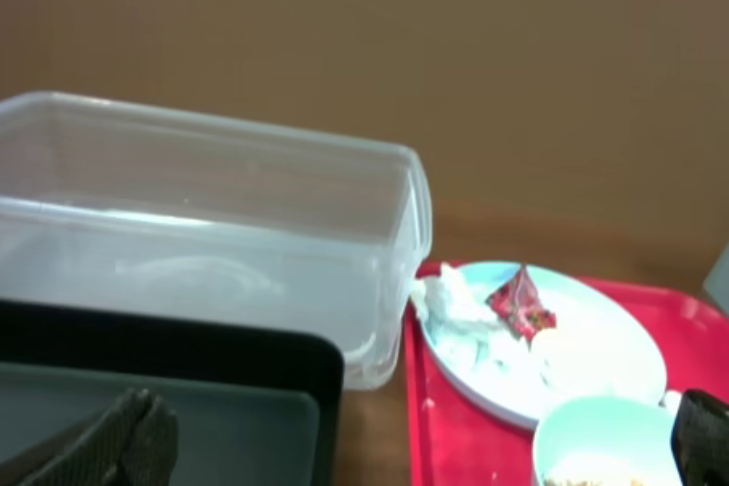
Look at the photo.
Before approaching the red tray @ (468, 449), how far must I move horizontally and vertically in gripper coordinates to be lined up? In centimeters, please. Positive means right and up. 2.6, -17.9
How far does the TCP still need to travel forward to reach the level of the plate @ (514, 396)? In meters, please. 0.187
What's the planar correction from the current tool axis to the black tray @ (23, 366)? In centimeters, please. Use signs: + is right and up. -23.3, -13.0
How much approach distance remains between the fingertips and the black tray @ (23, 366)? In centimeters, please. 16.4
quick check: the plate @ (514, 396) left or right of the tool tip right
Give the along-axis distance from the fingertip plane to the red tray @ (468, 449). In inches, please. 5.9
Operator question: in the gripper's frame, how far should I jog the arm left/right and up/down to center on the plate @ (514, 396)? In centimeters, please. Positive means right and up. 5.9, -17.3
